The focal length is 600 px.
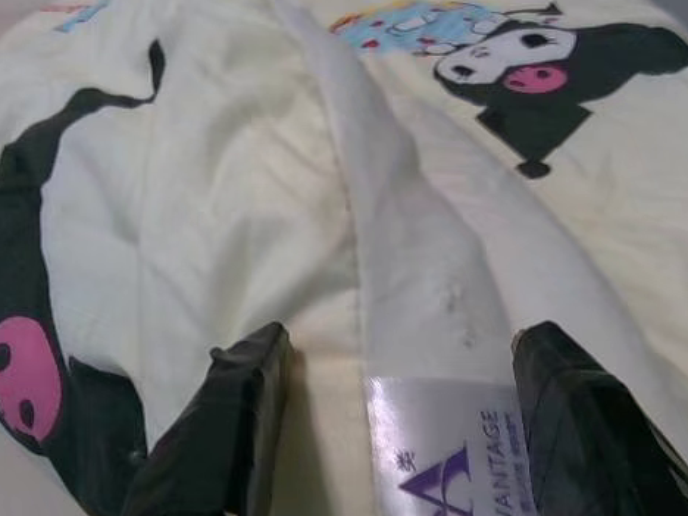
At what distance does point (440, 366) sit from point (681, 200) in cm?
23.2

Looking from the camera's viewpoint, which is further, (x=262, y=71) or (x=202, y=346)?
(x=262, y=71)

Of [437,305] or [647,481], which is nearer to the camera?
[647,481]

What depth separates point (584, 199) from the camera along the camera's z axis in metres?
0.301

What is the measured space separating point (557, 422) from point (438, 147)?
12.0 cm

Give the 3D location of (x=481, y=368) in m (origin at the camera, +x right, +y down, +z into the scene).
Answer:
(0.025, 0.021, 0.111)

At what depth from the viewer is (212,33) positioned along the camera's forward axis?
0.634ft

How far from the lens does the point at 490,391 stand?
0.107m

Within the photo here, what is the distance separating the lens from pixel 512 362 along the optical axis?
4.48 inches

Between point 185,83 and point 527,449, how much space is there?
13.9 centimetres

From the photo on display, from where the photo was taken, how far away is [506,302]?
13.5 centimetres

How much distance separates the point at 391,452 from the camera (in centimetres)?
10.0

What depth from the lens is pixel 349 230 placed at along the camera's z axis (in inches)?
5.00

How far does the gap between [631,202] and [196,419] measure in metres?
0.272

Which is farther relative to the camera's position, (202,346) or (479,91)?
(479,91)

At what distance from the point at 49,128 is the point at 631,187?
0.266 metres

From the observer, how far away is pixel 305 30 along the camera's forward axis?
0.612 ft

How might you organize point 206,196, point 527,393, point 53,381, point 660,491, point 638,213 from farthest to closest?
point 638,213, point 53,381, point 206,196, point 527,393, point 660,491

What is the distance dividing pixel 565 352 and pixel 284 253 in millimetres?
59

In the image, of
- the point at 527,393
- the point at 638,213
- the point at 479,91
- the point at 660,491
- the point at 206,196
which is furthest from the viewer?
the point at 479,91

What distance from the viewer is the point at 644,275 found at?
0.832 feet

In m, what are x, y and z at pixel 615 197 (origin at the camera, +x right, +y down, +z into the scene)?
(0.135, -0.030, 0.298)

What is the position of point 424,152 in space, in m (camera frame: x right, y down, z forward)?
(0.025, -0.032, 0.186)
